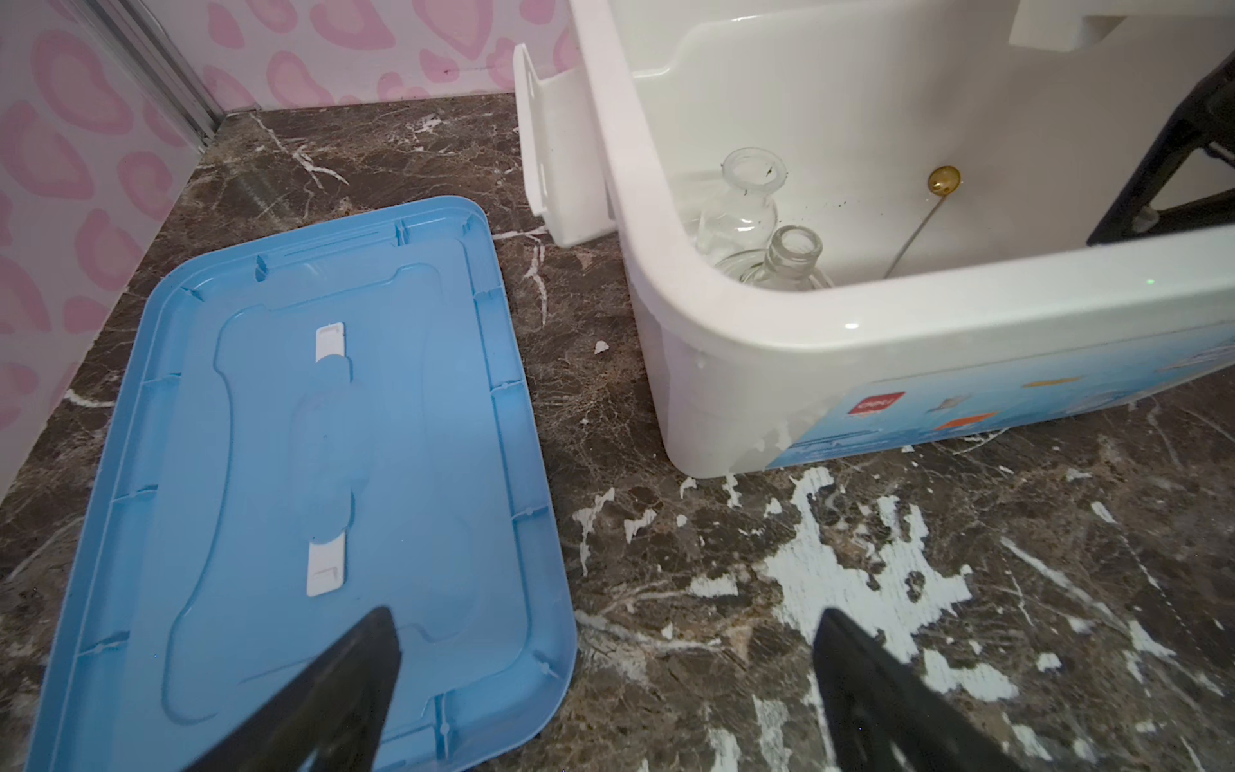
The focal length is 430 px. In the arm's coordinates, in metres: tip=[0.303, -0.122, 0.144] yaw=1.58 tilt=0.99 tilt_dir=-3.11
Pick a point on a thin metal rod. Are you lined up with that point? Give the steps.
Thin metal rod: pixel (941, 197)
Spot straight below the gripper: (607, 646)
Offset right in the image ≈ 0.263 m
Offset up in the image ≈ 0.280 m
Image right, in the arm's axes = (cos(yaw), sin(yaw)) = (cos(1.58), sin(1.58)) = (-0.009, 1.000)
Image up, in the arm's axes = (-sin(yaw), cos(yaw)) = (-1.000, -0.009)
Move = offset right * image right + offset up * image up = 0.263 * (-0.009, 1.000) + 0.280 * (-1.000, -0.009) = (-0.282, 0.260) m
Goal = tip + move = (0.303, -0.122) + (-0.282, 0.260) = (0.021, 0.138) m
Length of the move = sqrt((-0.282)^2 + 0.260^2) = 0.384 m
Lined up (within 0.02 m)? 0.384 >= 0.02, so no
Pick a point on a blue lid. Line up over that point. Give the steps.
Blue lid: pixel (319, 480)
Spot straight below the gripper: (607, 646)
Offset right in the image ≈ -0.166 m
Offset up in the image ≈ 0.081 m
Image right, in the arm's axes = (cos(yaw), sin(yaw)) = (cos(1.58), sin(1.58)) = (-0.009, 1.000)
Image up, in the arm's axes = (-sin(yaw), cos(yaw)) = (-1.000, -0.009)
Move = offset right * image right + offset up * image up = -0.166 * (-0.009, 1.000) + 0.081 * (-1.000, -0.009) = (-0.080, -0.167) m
Goal = tip + move = (0.303, -0.122) + (-0.080, -0.167) = (0.223, -0.289) m
Length of the move = sqrt((-0.080)^2 + (-0.167)^2) = 0.185 m
Lined up already (within 0.02 m)? 0.185 >= 0.02, so no
